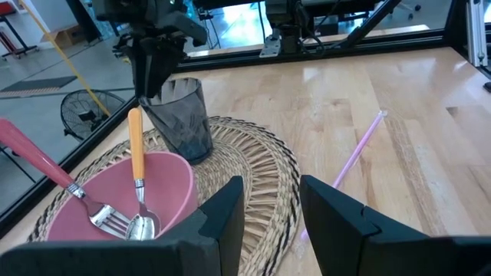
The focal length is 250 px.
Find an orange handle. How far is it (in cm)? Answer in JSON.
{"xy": [137, 153], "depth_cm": 30.1}
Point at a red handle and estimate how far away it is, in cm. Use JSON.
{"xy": [38, 156], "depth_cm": 26.1}
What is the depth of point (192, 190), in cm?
24.2
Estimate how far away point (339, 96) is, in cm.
47.8
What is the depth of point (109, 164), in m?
0.435
